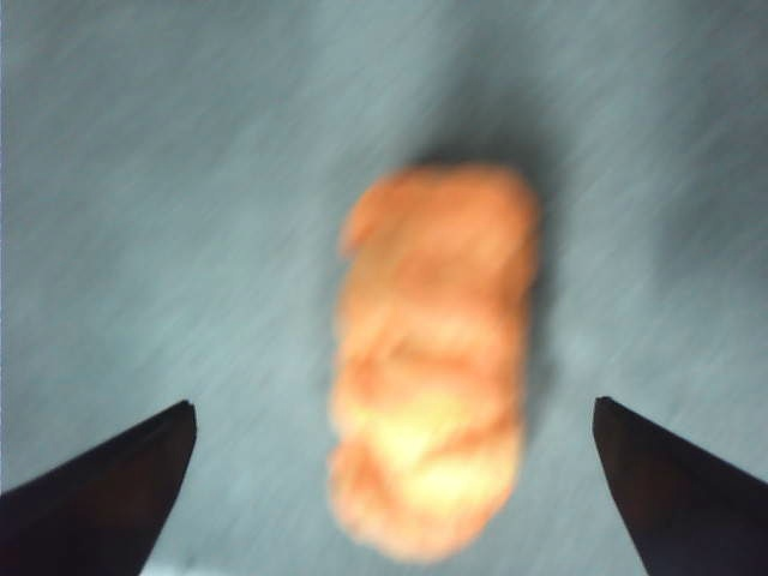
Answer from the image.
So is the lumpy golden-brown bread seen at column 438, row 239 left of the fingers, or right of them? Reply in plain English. To grasp the lumpy golden-brown bread seen at column 438, row 239, the jaws have to slide right.
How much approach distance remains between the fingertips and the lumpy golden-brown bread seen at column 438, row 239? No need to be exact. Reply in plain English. Moving straight along its axis, the tool tip reaches the level of the lumpy golden-brown bread seen at column 438, row 239 after 33 mm.
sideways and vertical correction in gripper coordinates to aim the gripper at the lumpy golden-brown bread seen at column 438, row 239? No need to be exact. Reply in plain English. To center the lumpy golden-brown bread seen at column 438, row 239 on the tool axis, the gripper moves 11 mm to the right and 32 mm up.
